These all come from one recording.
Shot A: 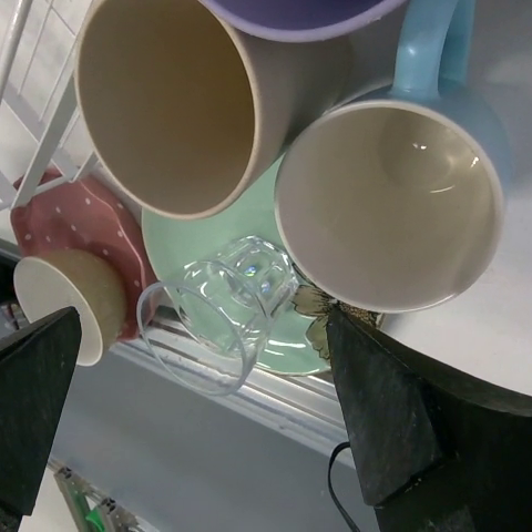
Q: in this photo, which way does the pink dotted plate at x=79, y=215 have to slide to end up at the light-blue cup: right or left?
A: Right.
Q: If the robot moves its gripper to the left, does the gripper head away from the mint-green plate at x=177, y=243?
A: No.
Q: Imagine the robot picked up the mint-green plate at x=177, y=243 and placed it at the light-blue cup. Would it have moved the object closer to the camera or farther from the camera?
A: Closer.
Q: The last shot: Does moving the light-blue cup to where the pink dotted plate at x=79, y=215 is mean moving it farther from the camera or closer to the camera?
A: Farther.
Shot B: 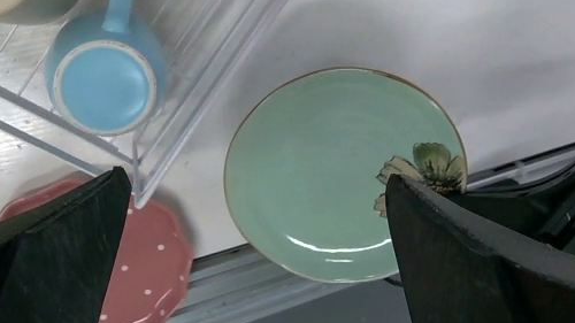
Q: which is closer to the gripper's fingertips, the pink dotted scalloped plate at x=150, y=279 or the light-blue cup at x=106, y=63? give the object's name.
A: The light-blue cup.
